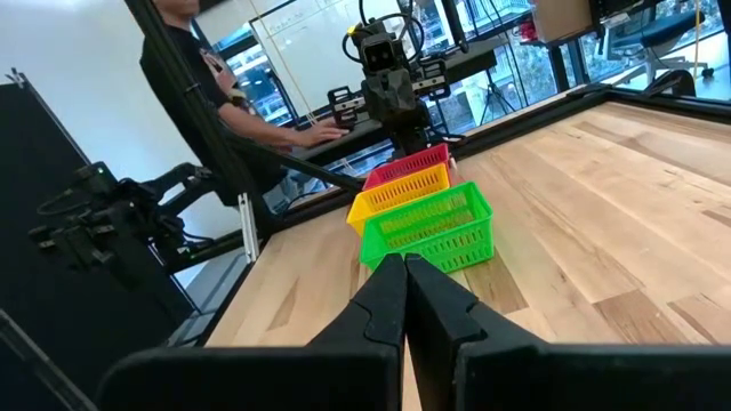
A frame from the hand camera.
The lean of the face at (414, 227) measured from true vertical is 6 deg.
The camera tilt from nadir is 70 deg.
